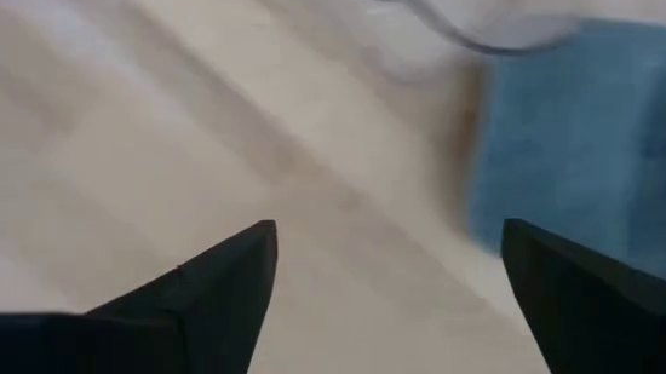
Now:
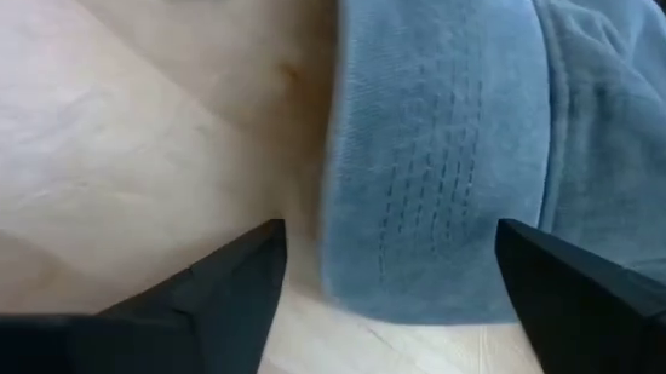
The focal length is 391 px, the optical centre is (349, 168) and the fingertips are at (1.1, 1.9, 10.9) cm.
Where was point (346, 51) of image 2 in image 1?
[488, 126]
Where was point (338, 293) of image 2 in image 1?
[475, 230]
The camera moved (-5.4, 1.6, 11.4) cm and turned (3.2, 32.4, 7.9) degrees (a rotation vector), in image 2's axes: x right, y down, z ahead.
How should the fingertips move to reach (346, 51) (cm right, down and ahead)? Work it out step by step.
Match in image 1: (488, 126)
Lens distortion: small
Without the rotation = (488, 126) rotated by (-3.2, -32.4, -7.9) degrees = (255, 147)
Disparity in y = 147 - 51 = 96 px
Pixels from centre = 147 - 168 = -21 px
Depth = (focal length * move down - pixels from centre * move ahead) / disparity = (391 * 1.6 - (-21) * 11.4) / 96 = (625.6 - (-239.4)) / 96 = 865 / 96 = 9.0 cm
Right of the camera = (x - centre x) * depth / focal length = (346 - 349) * 9.0 / 391 = -0.1 cm
Down from the camera = (y - centre y) * depth / focal length = (51 - 168) * 9.0 / 391 = -2.7 cm
Offset = (right, down, depth) - fingertips = (-0.1, -2.7, 9.0) - (1.1, 1.9, 10.9) = (-1.2, -4.6, -1.9) cm
Between the fingers? no
